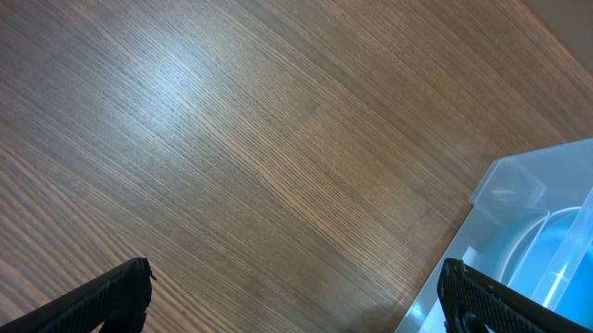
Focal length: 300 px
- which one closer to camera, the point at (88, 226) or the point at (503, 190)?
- The point at (88, 226)
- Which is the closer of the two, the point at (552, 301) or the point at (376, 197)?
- The point at (552, 301)
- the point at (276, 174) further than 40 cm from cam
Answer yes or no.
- No
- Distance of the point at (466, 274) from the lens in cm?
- Around 8.1 cm
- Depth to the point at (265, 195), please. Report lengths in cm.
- Around 29.6 cm
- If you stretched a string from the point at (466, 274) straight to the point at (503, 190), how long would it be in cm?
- Around 32.2 cm
